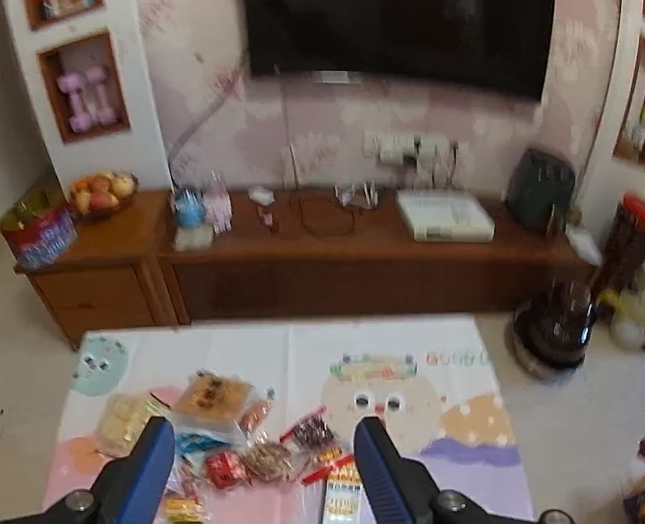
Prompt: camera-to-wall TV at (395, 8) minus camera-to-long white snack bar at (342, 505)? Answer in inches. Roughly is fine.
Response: 27 inches.

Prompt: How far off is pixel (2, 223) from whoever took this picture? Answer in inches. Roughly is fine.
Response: 36 inches.

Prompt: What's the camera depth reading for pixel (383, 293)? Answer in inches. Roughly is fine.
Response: 54 inches.

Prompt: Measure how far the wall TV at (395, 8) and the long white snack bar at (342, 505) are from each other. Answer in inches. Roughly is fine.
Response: 51 inches.

